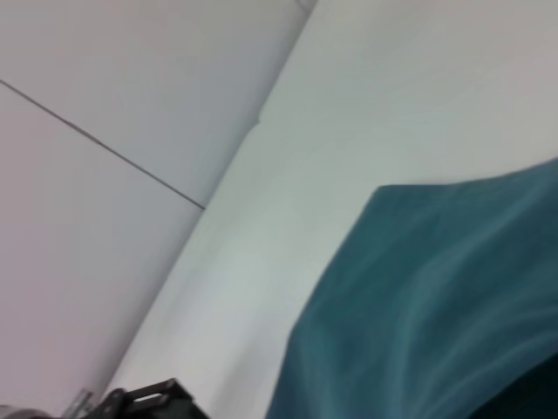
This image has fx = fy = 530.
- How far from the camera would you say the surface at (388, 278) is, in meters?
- 0.399m
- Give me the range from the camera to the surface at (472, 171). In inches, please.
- 15.6in
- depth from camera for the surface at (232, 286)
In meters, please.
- 0.610m
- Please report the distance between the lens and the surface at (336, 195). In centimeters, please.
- 53.2cm
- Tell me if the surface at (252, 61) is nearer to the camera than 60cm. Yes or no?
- no
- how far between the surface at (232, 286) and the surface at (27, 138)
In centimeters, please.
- 33.6cm
